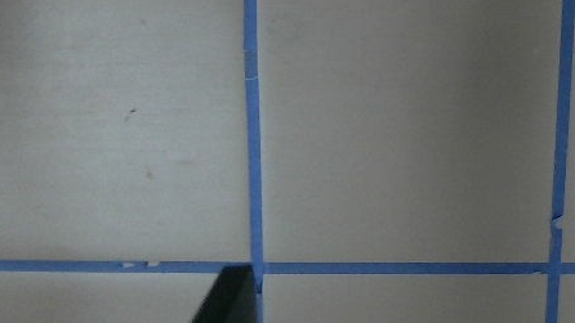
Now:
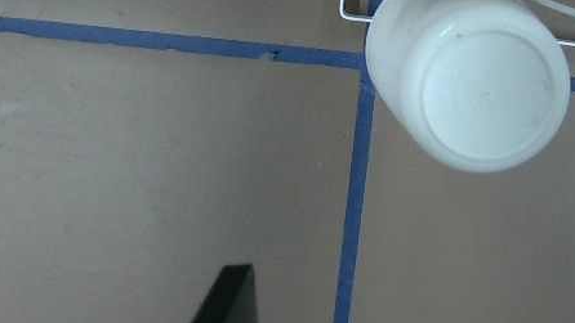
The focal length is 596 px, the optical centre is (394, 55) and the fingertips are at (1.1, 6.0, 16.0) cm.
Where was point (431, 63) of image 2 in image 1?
out of view
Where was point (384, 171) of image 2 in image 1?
out of view
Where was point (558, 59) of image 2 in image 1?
out of view
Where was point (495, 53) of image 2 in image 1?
out of view
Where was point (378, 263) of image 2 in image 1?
out of view
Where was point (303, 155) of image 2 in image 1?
[521, 46]
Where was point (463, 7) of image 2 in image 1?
out of view
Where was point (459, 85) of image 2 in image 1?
out of view
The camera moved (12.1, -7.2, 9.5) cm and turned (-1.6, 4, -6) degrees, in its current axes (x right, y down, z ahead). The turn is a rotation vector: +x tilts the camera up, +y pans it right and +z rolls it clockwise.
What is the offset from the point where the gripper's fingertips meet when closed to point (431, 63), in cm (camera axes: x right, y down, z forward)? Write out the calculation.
In image 1: out of view, so can't triangulate
Depth ≈ 19.2 cm
Right of the camera = (x - centre x) · depth / focal length = (431 - 394) · 19.2 / 596 = 1.2 cm
Down from the camera = (y - centre y) · depth / focal length = (63 - 55) · 19.2 / 596 = 0.3 cm
Offset = (right, down, depth) - fingertips = (1.2, 0.3, 19.2) - (1.1, 6.0, 16.0) = (0.1, -5.7, 3.2) cm
Would the fingertips close on that exact spot? no
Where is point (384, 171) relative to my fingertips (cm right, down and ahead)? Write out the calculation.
In image 1: out of view, so can't triangulate
Depth ≈ 36.6 cm
Right of the camera = (x - centre x) · depth / focal length = (384 - 394) · 36.6 / 596 = -0.6 cm
Down from the camera = (y - centre y) · depth / focal length = (171 - 55) · 36.6 / 596 = 7.1 cm
Offset = (right, down, depth) - fingertips = (-0.6, 7.1, 36.6) - (1.1, 6.0, 16.0) = (-1.7, 1.1, 20.6) cm
Would the fingertips close on that exact spot? no
